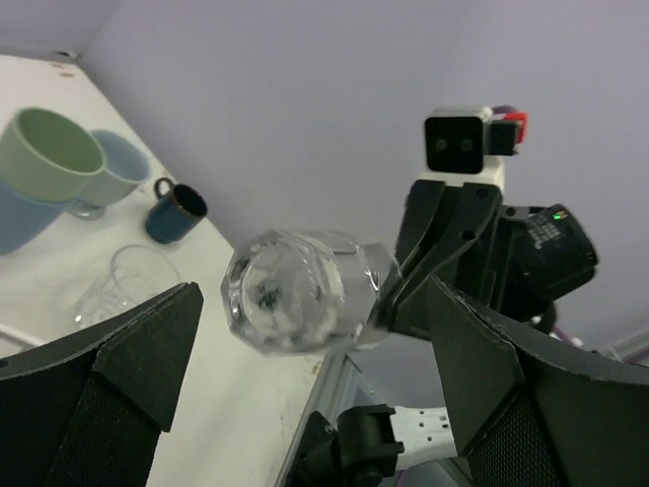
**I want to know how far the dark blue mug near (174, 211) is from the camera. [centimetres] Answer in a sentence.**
The dark blue mug near (174, 211) sits 56.2 centimetres from the camera.

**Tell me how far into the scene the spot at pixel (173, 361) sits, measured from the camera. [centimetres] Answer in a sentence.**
From the lens, the spot at pixel (173, 361) is about 12.6 centimetres away.

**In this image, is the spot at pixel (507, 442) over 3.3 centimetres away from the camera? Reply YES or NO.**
YES

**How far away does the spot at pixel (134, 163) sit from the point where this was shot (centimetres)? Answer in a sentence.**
The camera sees the spot at pixel (134, 163) at a depth of 52.5 centimetres.

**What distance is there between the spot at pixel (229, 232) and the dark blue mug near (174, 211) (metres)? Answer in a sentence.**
The real-world distance between the spot at pixel (229, 232) and the dark blue mug near (174, 211) is approximately 0.226 metres.

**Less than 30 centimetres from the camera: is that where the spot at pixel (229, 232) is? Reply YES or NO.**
NO

